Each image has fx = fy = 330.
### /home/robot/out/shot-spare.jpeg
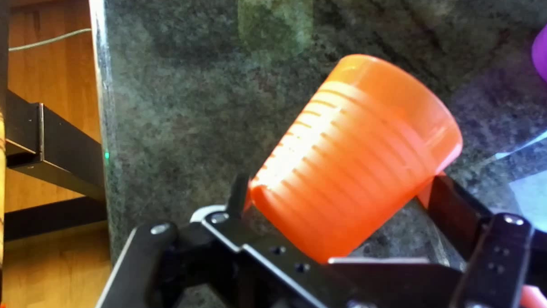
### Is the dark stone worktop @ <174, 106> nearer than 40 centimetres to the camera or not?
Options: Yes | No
Yes

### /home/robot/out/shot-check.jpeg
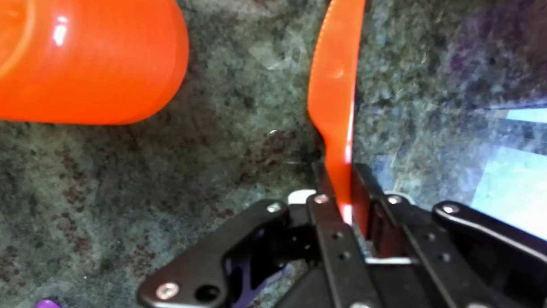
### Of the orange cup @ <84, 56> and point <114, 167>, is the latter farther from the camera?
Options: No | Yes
Yes

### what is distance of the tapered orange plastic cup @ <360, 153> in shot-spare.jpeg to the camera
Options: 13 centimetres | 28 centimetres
13 centimetres

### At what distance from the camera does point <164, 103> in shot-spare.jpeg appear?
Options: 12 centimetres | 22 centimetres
22 centimetres

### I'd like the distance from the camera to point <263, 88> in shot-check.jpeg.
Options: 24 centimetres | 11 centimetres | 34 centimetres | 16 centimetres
16 centimetres

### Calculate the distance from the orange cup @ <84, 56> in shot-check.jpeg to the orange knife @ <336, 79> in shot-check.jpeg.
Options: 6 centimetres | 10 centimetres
10 centimetres

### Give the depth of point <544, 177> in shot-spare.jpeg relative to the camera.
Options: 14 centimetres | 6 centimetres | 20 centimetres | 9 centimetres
20 centimetres

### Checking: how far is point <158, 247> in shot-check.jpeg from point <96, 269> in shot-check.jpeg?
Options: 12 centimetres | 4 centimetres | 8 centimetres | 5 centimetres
4 centimetres

